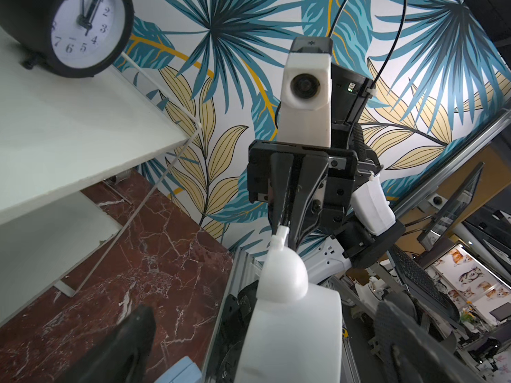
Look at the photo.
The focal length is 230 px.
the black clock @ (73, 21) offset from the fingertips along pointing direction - 15 cm
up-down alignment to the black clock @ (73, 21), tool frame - 11 cm up
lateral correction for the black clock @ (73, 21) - left
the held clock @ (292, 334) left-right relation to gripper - right
